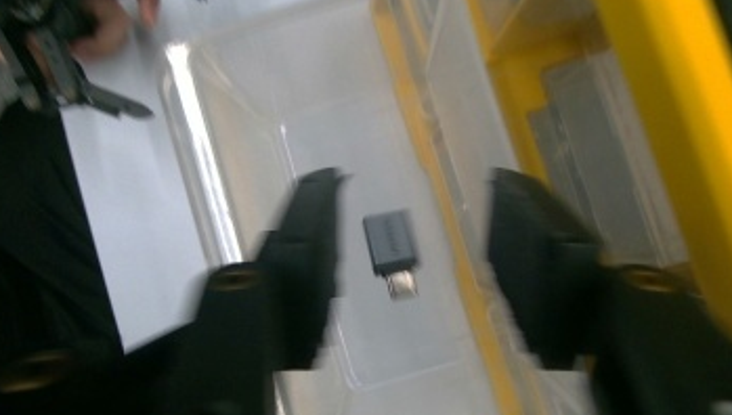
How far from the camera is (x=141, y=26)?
40.5cm

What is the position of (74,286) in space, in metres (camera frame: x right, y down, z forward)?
(-0.281, 0.076, 0.448)

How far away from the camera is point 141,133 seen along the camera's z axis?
0.402 meters

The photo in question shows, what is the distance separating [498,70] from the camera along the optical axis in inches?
7.51

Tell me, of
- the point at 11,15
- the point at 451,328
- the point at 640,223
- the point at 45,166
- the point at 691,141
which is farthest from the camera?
the point at 45,166

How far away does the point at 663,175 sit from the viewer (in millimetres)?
99

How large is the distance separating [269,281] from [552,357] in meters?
0.052

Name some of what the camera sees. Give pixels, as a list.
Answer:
- small dark USB adapter (389, 248)

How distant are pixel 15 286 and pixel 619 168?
0.505 metres

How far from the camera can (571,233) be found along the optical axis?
0.077 meters

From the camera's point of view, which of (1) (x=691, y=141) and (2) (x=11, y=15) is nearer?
(1) (x=691, y=141)

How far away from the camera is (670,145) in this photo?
0.310ft

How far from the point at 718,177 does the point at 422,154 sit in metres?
0.311

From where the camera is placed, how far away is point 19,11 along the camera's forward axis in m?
0.287

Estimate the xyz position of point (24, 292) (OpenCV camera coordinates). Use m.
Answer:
(-0.320, 0.079, 0.435)

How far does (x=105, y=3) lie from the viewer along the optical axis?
0.341 meters

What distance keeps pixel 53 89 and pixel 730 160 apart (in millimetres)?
355

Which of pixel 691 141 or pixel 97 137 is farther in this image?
pixel 97 137
